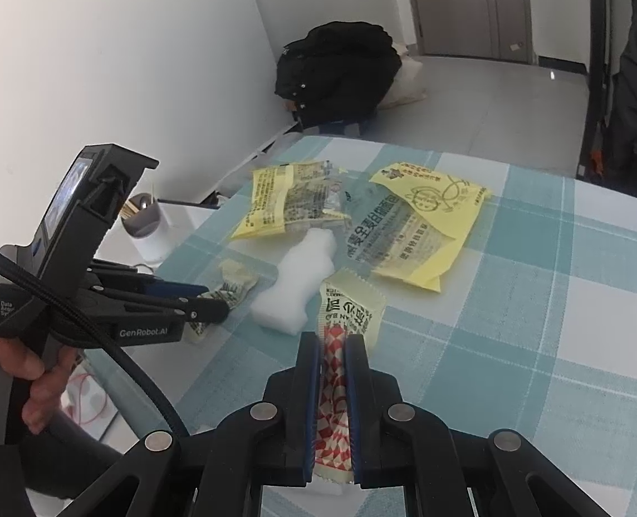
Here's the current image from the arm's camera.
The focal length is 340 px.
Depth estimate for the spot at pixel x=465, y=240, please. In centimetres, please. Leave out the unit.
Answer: 25.5
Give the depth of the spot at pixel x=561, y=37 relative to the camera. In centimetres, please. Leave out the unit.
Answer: 142.7
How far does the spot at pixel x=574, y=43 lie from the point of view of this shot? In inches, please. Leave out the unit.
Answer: 54.8
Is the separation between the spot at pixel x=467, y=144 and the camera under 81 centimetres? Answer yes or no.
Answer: No
